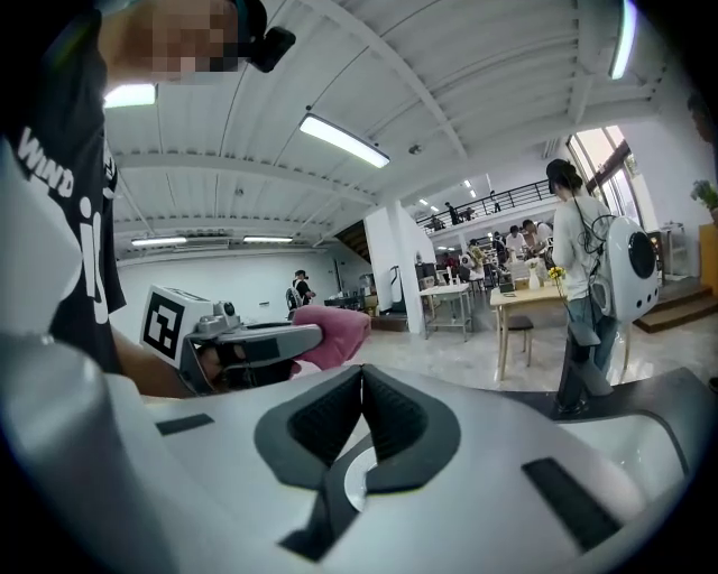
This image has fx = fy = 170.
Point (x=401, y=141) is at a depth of 190 centimeters.
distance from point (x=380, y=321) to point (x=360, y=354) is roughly 124 centimeters
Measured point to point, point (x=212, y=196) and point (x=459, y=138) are 393 centimeters apart.
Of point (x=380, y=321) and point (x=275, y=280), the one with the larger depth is point (x=275, y=280).
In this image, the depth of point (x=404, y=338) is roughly 292 centimeters.
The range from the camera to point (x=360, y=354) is 259 centimeters.
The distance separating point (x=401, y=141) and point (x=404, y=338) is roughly 313 centimeters.
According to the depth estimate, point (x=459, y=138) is 181 centimeters from the camera.
